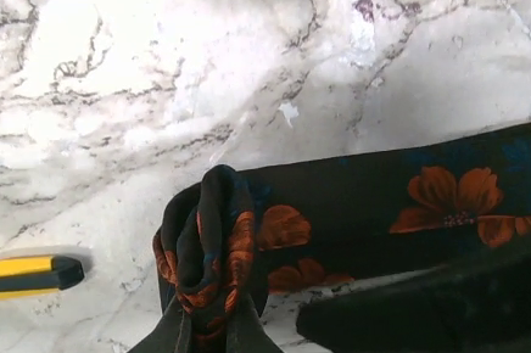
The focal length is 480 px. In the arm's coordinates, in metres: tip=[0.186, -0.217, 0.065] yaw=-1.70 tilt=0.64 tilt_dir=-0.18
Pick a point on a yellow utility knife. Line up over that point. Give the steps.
Yellow utility knife: at (34, 274)
Going straight down, the gripper lands at: (216, 260)
Offset right in the image ≈ -0.071 m
Offset up in the image ≈ -0.001 m
Image right, in the arm's axes = (cos(yaw), sin(yaw)) = (cos(-1.70), sin(-1.70)) = (-0.129, -0.992)
Image up, in the arm's axes = (-sin(yaw), cos(yaw)) = (0.992, -0.129)
Move = offset right × image right + offset up × image up = -0.071 × (-0.129, -0.992) + (-0.001) × (0.992, -0.129) = (0.008, 0.071) m
Goal = tip + move = (0.186, -0.217) + (0.008, 0.071) = (0.194, -0.146) m
Length of the move = √(0.008² + 0.071²) = 0.071 m
Already lined up (within 0.02 m)? 0.071 ≥ 0.02, so no
